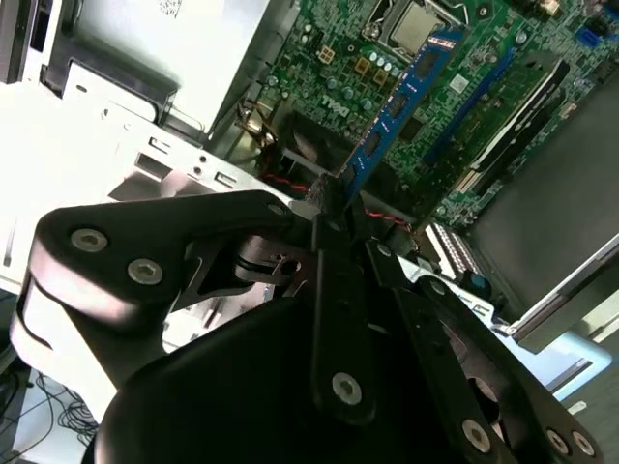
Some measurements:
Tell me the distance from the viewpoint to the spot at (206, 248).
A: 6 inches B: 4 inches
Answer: B
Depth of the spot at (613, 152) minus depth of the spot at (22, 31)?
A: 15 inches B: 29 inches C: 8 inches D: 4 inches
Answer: D
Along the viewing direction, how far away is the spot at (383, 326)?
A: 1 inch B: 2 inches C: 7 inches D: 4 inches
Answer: D
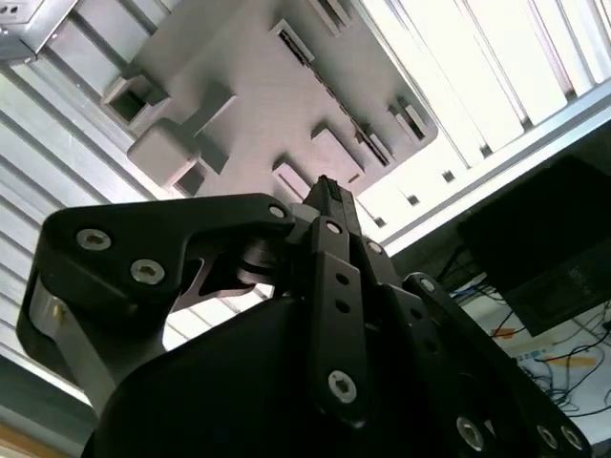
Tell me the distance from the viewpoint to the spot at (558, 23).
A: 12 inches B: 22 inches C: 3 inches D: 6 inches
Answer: A
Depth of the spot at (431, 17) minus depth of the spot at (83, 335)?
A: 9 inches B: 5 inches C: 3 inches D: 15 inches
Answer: A
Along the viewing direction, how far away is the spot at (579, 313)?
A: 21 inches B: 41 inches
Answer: B
